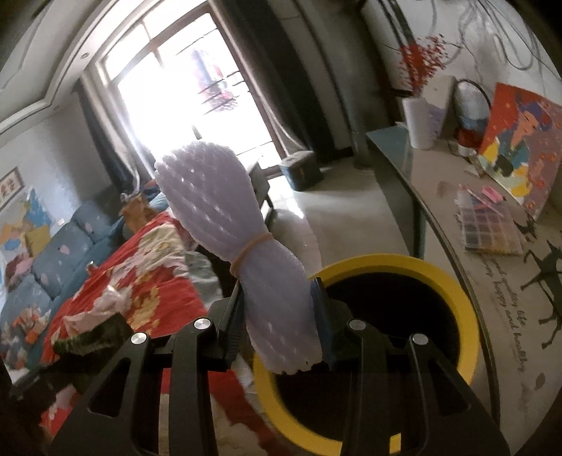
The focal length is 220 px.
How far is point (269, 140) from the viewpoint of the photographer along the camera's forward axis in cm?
218.0

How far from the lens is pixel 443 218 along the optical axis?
374 millimetres

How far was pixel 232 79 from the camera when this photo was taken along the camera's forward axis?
1790mm

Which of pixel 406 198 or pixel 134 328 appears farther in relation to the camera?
pixel 406 198

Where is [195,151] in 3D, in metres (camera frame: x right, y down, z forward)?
(-0.047, -0.044, 0.109)

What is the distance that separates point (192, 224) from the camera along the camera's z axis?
0.339 ft

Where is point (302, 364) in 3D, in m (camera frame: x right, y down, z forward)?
(0.011, 0.066, 0.091)

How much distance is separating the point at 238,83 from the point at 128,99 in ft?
5.107

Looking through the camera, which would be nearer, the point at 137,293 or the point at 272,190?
the point at 137,293

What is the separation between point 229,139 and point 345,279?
2.322 m

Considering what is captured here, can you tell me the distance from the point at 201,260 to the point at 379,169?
0.889 metres

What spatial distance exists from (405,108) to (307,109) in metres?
1.180

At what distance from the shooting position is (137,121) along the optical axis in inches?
82.39

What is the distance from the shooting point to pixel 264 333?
9.4cm

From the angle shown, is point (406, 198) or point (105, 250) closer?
point (406, 198)

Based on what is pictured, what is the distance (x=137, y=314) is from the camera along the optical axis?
0.301 m

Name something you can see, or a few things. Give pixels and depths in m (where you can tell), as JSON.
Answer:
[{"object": "bin", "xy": [460, 291]}, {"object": "colour tray", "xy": [488, 228]}, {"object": "blue sofa", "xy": [53, 253]}, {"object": "painting", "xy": [516, 147]}, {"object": "white vase", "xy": [422, 123], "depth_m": 0.582}]

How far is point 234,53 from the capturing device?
157.2 cm
